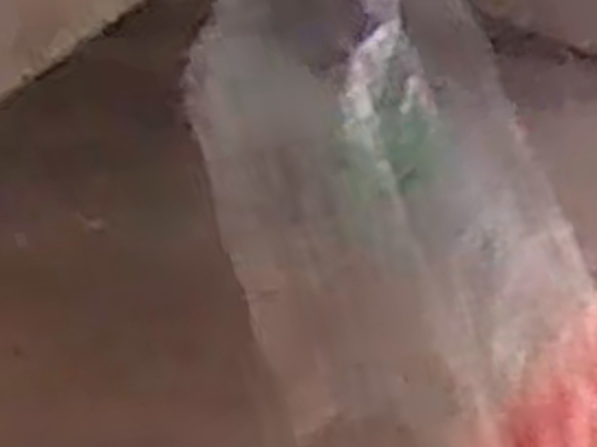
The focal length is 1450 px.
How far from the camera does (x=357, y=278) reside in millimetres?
592

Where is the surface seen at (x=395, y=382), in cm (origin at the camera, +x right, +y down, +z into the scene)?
(3.9, 6.3, 57.7)

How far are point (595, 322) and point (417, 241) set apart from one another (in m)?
0.082

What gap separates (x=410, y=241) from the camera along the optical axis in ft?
1.993

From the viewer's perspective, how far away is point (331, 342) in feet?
1.915

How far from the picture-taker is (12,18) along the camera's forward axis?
247 millimetres

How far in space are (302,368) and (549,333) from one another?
0.099 metres

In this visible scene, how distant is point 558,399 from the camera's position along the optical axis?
56.1cm

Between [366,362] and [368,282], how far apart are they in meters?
0.033

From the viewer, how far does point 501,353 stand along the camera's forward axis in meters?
0.562

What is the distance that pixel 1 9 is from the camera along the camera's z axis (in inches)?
9.66

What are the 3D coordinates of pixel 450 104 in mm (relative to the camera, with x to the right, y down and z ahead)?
(66, -51, 624)

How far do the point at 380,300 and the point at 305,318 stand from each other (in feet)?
0.102

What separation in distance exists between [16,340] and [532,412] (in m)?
0.222

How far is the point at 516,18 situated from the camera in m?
0.713

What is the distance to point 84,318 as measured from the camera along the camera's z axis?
2.084 ft

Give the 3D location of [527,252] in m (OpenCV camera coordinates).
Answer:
(0.094, 0.012, 0.590)
